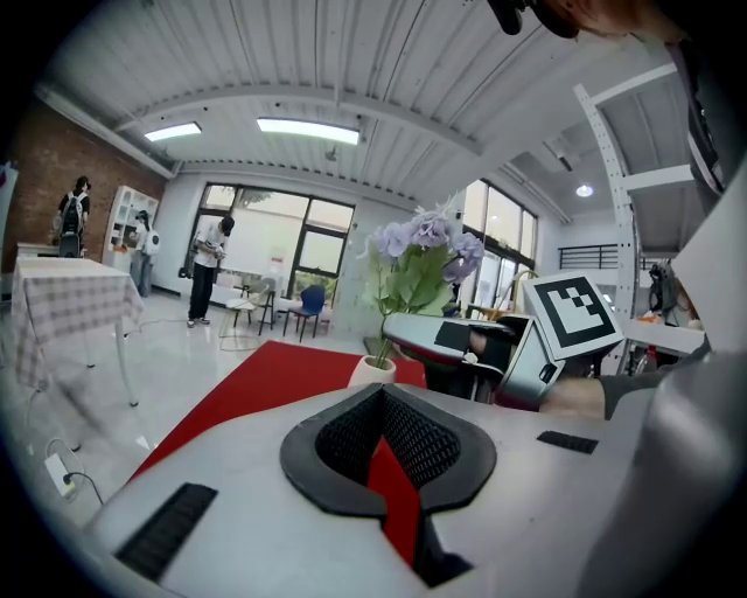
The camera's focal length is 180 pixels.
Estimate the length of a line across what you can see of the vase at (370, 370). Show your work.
True size ≈ 4.3 cm
Opposite edges: (354, 372), (396, 367)
Size in pixels = √((396 - 354)² + (372 - 367)²) = 42 px
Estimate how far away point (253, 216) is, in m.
2.973
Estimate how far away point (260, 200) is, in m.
2.976
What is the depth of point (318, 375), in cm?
34.4
